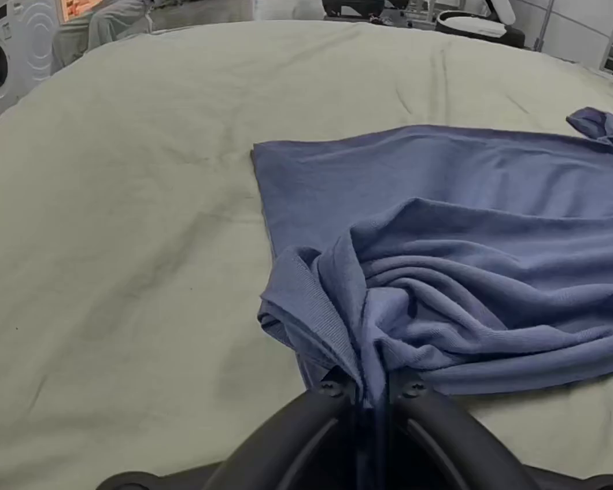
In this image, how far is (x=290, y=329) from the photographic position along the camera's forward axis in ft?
0.451

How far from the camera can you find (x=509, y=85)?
0.455 meters

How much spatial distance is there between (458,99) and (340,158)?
243mm

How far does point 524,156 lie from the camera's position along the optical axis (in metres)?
0.272

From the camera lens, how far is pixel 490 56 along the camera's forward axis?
1.995 feet

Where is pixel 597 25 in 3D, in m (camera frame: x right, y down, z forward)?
(2.357, -1.898, 1.557)

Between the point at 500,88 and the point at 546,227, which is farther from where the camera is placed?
the point at 500,88

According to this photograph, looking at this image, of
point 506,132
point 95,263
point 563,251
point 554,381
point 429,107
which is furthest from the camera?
point 429,107

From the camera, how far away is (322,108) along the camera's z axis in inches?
14.06

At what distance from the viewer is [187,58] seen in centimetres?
55.7

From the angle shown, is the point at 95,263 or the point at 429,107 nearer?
the point at 95,263

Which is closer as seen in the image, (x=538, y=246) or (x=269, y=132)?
(x=538, y=246)

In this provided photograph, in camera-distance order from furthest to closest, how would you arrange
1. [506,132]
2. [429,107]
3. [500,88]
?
[500,88], [429,107], [506,132]

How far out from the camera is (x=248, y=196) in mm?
251

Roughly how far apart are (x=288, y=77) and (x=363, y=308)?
15.97 inches

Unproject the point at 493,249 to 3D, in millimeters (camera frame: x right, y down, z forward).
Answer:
(112, 4, 176)

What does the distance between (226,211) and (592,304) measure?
0.253 metres

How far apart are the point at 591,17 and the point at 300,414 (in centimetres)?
347.5

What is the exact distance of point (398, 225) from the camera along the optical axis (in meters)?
0.191

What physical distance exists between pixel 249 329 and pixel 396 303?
8.1 centimetres

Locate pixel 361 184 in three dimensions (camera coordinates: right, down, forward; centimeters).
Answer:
(4.2, -4.8, 24.9)

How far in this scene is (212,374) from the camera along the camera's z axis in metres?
0.158

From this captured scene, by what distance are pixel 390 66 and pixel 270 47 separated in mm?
248
